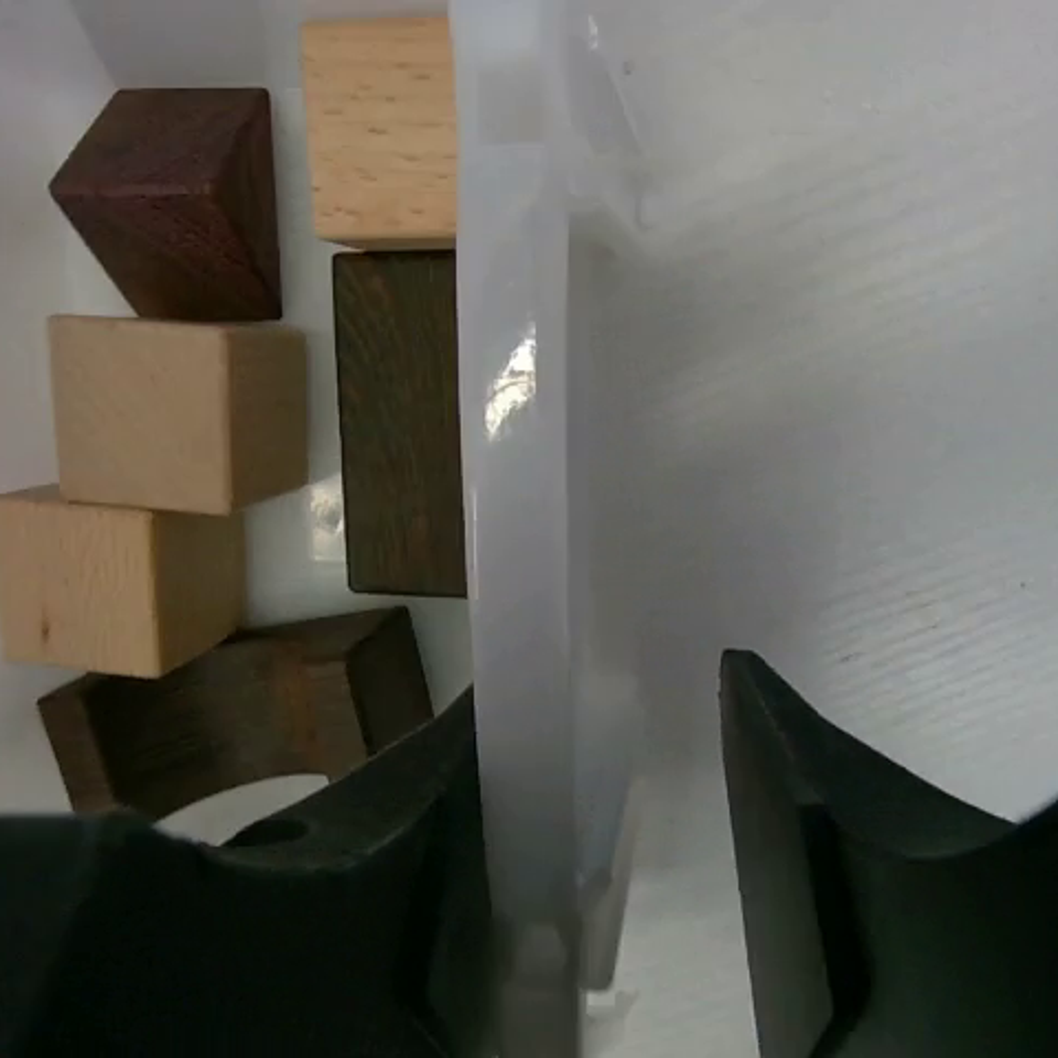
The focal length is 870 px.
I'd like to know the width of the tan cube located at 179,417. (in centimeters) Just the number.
4.2
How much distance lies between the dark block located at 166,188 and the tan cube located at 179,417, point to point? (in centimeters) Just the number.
3.7
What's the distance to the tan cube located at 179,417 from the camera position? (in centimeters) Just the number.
14.6
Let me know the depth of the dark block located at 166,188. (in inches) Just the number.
5.5
